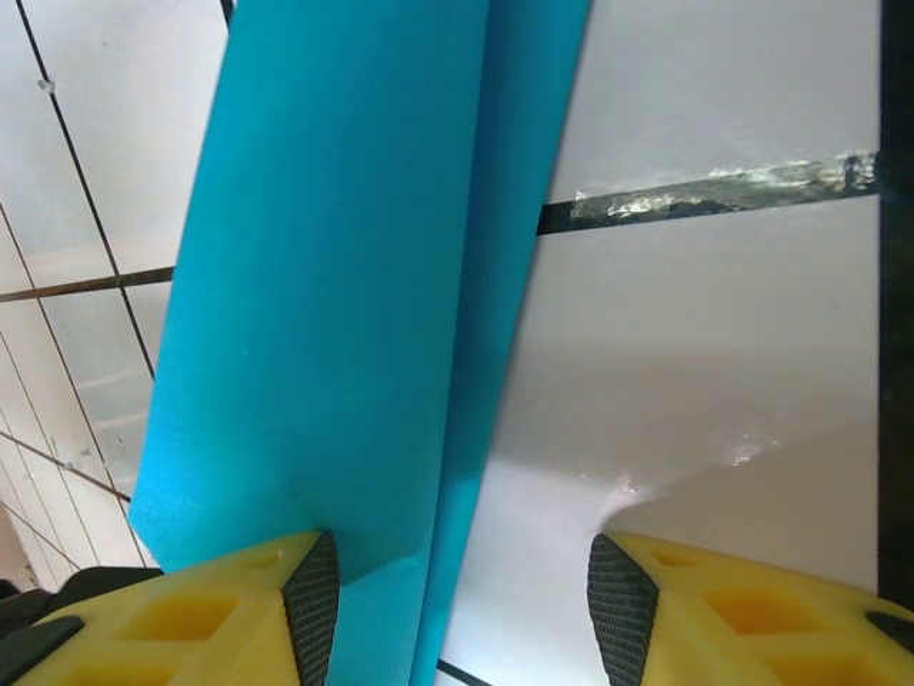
| TCP centering move for the teal paper at (296, 420) (inches; positive means left and down) | +1, -1 |
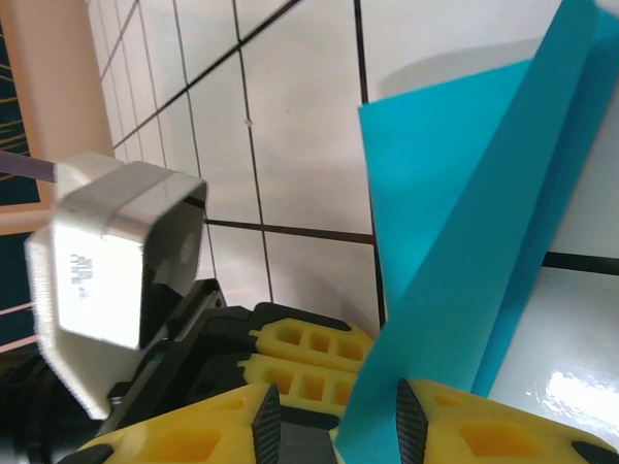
| TCP centering move for the creased teal sheet at (491, 186) (inches; positive means left and down) | -1, -2 |
